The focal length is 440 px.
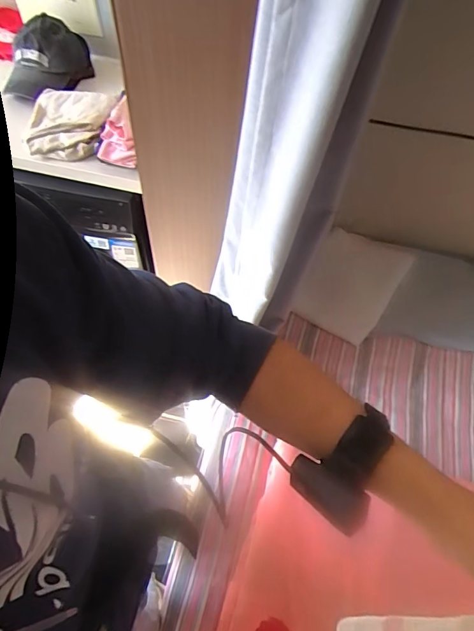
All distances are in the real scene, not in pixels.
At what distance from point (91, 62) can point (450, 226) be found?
3.420 ft

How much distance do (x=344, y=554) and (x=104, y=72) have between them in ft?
4.132

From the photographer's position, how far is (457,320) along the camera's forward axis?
4.009 feet

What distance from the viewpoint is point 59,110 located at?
0.983 m

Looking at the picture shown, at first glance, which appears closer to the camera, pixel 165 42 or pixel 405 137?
pixel 165 42

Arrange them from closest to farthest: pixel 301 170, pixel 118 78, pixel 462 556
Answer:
pixel 462 556 → pixel 301 170 → pixel 118 78

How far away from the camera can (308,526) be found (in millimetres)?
862

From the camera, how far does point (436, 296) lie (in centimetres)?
125.0

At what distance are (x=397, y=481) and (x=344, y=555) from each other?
55.7 centimetres

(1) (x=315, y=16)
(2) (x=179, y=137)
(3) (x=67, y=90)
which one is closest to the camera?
(1) (x=315, y=16)

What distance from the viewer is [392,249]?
1.288m

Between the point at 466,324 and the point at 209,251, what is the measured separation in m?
0.743

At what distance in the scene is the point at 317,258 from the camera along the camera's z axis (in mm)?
1318

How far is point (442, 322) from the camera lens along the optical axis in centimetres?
121.9

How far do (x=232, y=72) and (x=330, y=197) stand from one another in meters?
0.280

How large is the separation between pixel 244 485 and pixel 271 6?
2.994ft

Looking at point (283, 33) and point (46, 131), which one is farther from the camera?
point (46, 131)

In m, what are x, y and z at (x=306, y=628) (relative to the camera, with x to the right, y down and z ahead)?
(0.121, 0.549, 0.770)

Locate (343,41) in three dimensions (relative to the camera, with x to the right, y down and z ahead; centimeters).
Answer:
(13.0, -33.4, 53.4)

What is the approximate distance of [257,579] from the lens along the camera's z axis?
0.834 metres

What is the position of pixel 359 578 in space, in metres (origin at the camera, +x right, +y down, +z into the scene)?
(0.221, 0.475, 0.793)

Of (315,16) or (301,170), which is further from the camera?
(301,170)

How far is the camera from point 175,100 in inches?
32.50
